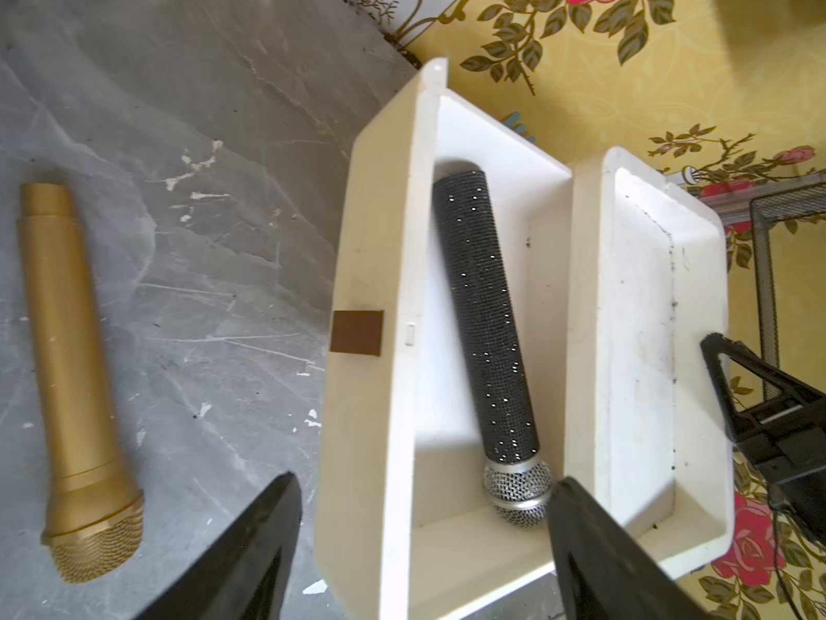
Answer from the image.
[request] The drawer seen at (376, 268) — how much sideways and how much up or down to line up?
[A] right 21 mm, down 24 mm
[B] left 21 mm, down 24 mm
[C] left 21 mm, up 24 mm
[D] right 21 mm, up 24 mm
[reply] [C] left 21 mm, up 24 mm
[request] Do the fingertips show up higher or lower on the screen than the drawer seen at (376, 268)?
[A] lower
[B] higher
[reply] [A] lower
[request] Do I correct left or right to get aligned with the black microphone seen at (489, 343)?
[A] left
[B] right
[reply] [B] right
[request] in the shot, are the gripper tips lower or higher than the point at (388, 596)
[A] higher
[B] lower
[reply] [A] higher
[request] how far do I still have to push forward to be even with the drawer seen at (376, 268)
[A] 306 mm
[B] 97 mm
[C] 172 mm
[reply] [B] 97 mm
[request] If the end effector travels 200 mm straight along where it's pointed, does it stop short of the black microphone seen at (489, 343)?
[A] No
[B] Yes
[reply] [A] No
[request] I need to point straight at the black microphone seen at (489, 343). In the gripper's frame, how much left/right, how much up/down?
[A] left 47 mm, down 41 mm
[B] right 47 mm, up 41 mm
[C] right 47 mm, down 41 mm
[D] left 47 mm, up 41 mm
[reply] [C] right 47 mm, down 41 mm
